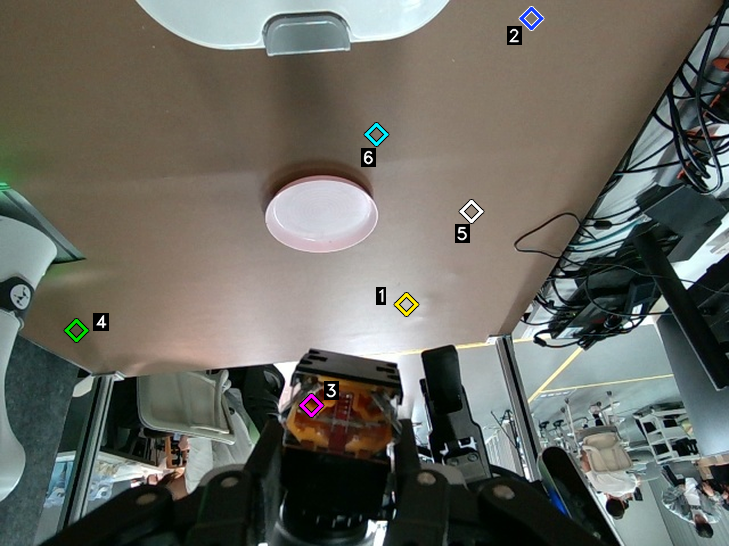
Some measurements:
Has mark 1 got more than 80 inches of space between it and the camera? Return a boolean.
false
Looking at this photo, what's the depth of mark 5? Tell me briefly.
Roughly 31.2 inches.
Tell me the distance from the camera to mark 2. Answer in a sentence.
Mark 2 sits about 19.7 inches away.
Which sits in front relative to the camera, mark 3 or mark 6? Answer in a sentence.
The closer one is mark 3.
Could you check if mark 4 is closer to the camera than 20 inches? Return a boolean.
false
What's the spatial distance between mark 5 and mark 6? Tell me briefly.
Roughly 10.1 inches.
